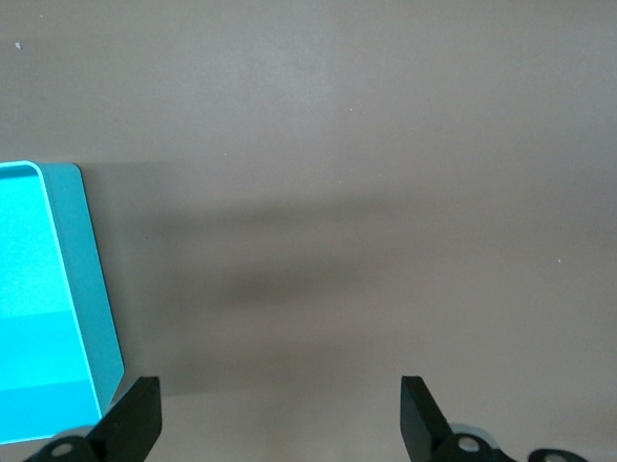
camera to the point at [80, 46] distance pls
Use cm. 47.1
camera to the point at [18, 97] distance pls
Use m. 0.480
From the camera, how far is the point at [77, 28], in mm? 467
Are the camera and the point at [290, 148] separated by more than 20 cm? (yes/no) yes
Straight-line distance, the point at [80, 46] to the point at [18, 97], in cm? 9.8
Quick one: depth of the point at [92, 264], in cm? 50.5
